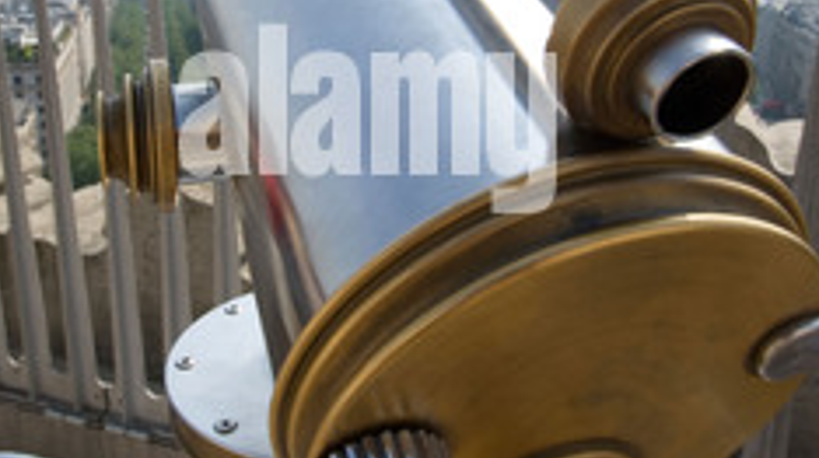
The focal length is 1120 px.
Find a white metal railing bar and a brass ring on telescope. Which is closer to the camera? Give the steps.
White metal railing bar: pixel (810, 197), depth: about 142.1 cm
Brass ring on telescope: pixel (561, 330), depth: about 41.0 cm
Compare the depths: 41.0 < 142.1
Closer: brass ring on telescope
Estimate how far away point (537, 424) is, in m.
0.441
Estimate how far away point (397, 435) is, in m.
0.414
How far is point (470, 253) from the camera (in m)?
0.396
